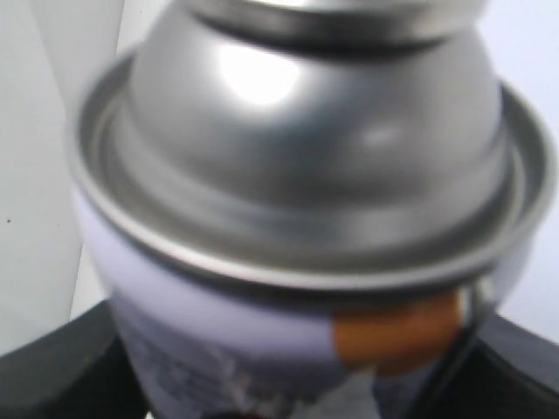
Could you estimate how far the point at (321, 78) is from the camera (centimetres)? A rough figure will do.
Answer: Roughly 21 centimetres from the viewpoint.
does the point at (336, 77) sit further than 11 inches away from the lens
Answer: no
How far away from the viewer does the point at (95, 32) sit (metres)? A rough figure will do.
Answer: Maybe 0.37 metres.
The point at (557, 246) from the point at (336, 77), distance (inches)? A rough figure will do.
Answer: 5 inches or so.
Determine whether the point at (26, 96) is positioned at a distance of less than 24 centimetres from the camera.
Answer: no
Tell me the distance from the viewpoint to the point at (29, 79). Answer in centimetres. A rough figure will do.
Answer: Maybe 36 centimetres.
